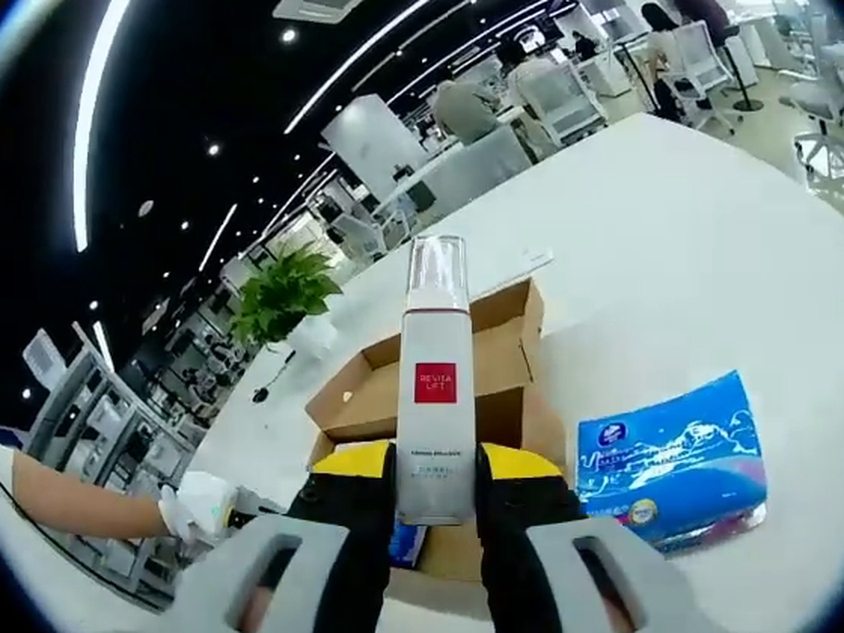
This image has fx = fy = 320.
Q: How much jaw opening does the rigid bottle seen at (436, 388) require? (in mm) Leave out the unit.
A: 26
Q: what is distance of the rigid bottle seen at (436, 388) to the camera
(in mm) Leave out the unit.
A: 110
